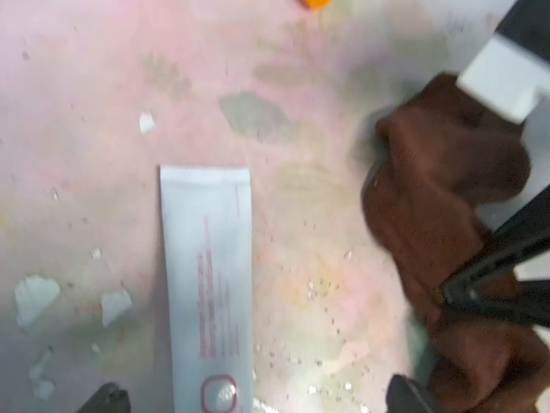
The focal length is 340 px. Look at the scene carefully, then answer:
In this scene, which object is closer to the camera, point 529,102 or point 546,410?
point 529,102

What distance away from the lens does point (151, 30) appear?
0.653 ft

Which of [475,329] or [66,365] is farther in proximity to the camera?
[475,329]

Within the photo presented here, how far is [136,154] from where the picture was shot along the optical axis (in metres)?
0.18

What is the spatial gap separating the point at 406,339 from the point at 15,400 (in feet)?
0.61

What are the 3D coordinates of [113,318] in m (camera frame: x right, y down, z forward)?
(-0.075, 0.048, 0.160)

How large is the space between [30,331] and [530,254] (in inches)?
8.86

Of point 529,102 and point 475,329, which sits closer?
point 529,102

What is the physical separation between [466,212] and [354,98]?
0.10 m

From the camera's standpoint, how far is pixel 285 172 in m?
0.20

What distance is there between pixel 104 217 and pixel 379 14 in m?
0.23

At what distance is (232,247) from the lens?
0.18 m

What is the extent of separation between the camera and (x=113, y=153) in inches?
6.97

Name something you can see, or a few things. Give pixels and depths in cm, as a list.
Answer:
- toothpaste tube [207,312]: 17.0 cm
- brown cloth [441,179]: 20.0 cm

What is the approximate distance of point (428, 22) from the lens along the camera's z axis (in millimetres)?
266

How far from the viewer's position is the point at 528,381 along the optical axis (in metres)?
0.18

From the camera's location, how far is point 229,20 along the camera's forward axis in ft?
0.70

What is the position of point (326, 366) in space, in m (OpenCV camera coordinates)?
(0.025, 0.075, 0.181)
